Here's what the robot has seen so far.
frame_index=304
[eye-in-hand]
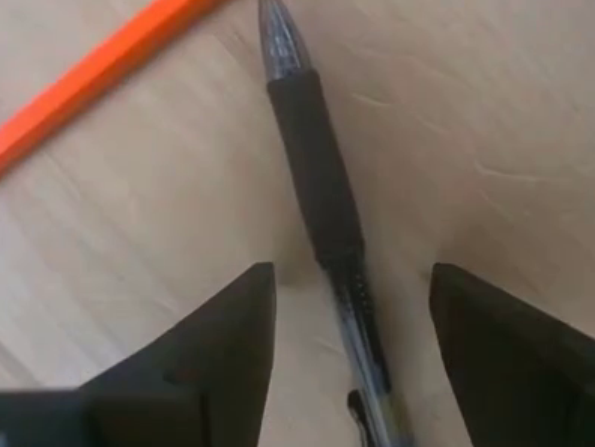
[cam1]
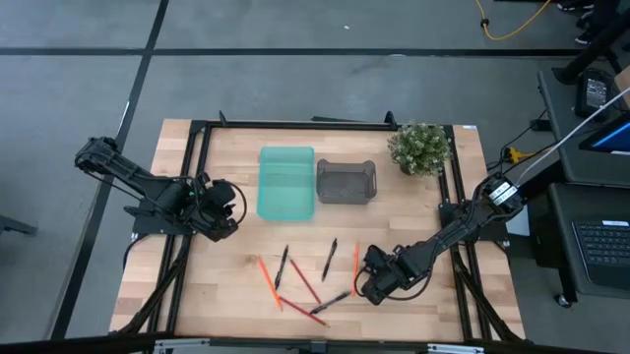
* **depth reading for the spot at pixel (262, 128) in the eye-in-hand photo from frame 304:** 4.2 inches
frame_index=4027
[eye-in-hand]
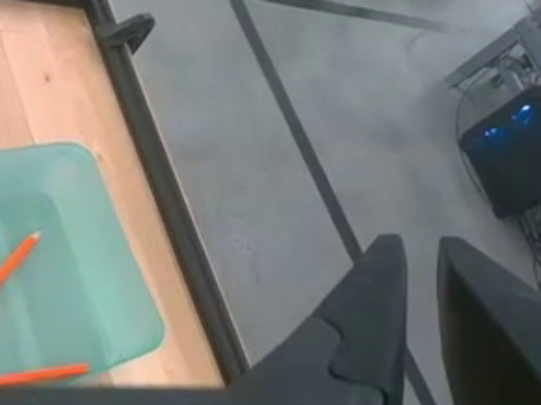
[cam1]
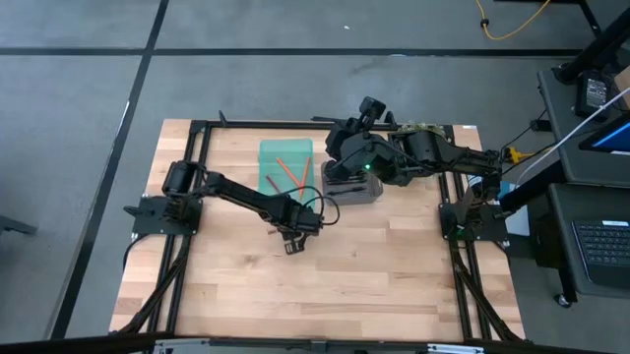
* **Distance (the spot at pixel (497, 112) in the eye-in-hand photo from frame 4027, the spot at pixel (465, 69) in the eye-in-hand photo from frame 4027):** 17.8 inches
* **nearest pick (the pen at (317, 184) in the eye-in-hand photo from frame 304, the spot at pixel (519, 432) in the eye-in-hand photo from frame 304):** the spot at pixel (519, 432) in the eye-in-hand photo from frame 304
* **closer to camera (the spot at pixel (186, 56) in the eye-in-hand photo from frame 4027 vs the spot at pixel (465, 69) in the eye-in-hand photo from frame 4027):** the spot at pixel (186, 56) in the eye-in-hand photo from frame 4027
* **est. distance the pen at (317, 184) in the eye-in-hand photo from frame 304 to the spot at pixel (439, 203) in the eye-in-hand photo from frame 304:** 1.1 inches
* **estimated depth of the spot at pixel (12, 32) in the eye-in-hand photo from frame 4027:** 24.5 inches
